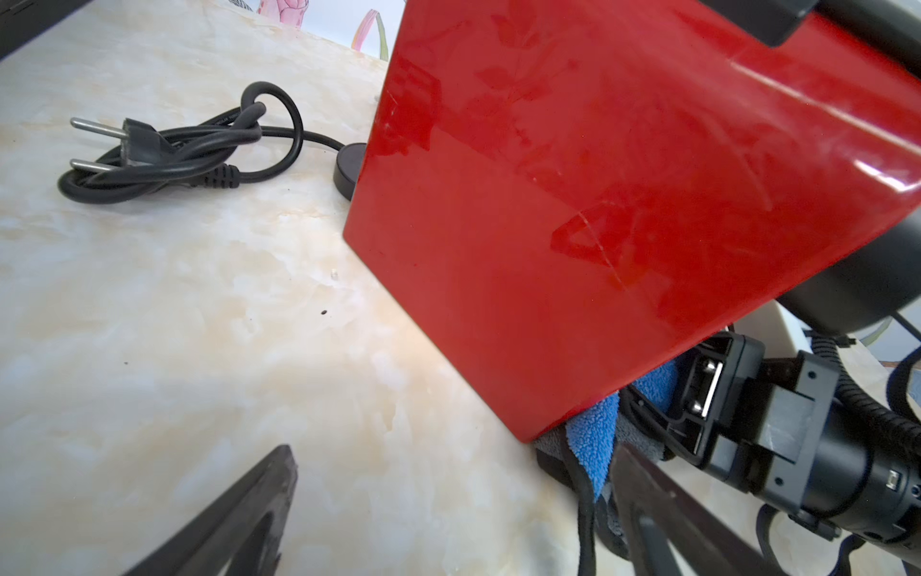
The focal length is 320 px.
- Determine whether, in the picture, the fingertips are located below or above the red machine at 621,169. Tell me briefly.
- In the picture, the fingertips are below the red machine at 621,169.
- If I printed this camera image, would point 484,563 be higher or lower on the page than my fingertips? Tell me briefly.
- In the camera image, point 484,563 appears lower than the fingertips.
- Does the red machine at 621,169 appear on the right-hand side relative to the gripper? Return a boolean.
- True
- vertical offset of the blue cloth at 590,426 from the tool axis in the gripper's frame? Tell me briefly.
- Move the gripper 44 mm down.
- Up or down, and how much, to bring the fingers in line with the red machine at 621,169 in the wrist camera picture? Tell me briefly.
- Looks like 70 mm up.
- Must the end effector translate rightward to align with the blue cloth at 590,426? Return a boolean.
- True
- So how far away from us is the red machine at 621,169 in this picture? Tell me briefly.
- The camera is 112 mm from the red machine at 621,169.
